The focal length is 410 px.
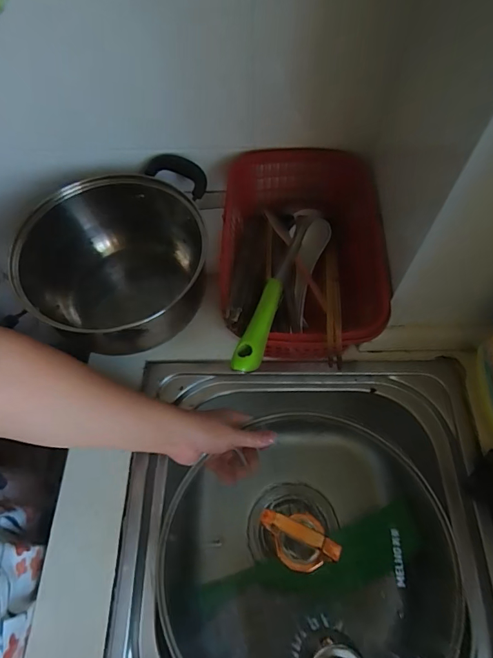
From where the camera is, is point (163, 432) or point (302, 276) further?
point (302, 276)

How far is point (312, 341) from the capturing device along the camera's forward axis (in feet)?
1.38

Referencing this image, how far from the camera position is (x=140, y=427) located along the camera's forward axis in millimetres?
417

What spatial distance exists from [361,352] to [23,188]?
559 millimetres

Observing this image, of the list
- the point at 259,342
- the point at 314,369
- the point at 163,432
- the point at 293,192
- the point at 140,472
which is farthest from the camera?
the point at 293,192

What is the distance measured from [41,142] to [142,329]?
0.32 metres

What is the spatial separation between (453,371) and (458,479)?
0.14 metres

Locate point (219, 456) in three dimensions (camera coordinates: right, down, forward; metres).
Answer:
(-0.034, 0.160, 0.510)

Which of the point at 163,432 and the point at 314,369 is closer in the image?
the point at 163,432

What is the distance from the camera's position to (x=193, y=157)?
0.56 metres

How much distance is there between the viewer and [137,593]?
1.392 ft

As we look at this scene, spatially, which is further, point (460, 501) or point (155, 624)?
point (460, 501)

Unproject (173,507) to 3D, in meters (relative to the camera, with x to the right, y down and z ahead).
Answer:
(-0.085, 0.206, 0.470)

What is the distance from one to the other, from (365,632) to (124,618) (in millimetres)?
283

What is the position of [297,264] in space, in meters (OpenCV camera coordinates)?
(0.070, -0.090, 0.562)

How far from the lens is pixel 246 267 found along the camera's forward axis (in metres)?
0.49

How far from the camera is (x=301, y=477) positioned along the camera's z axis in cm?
64.6

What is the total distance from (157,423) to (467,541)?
357 millimetres

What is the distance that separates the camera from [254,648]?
48.6 cm

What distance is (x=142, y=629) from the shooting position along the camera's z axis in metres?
0.41

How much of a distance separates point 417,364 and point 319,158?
12.09 inches

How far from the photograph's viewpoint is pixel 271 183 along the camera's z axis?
1.914 feet

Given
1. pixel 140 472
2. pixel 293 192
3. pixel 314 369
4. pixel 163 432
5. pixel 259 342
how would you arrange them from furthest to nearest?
1. pixel 293 192
2. pixel 314 369
3. pixel 140 472
4. pixel 163 432
5. pixel 259 342
